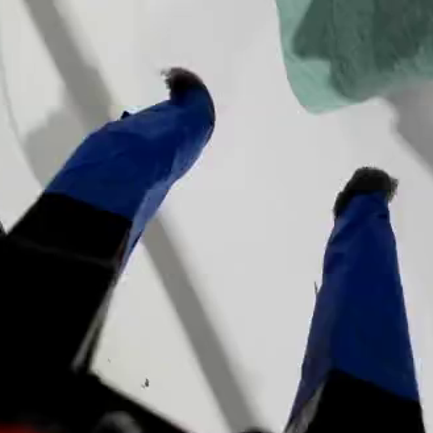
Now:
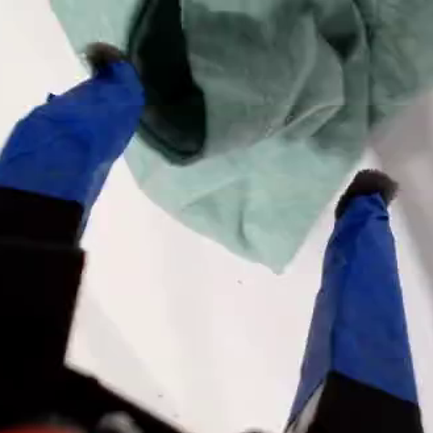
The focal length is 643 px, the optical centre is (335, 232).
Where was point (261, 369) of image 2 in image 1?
out of view
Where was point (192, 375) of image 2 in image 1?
out of view
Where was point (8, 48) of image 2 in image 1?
out of view
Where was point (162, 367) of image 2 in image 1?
out of view
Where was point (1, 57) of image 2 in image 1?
out of view
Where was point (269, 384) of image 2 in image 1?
out of view
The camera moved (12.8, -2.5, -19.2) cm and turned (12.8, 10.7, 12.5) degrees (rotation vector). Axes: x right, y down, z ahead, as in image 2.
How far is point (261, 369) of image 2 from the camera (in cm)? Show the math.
Same point in image 1: out of view, so can't triangulate
Estimated depth ~ 33.6 cm
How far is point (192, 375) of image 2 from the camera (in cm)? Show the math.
Same point in image 1: out of view, so can't triangulate
Estimated depth ~ 35.7 cm
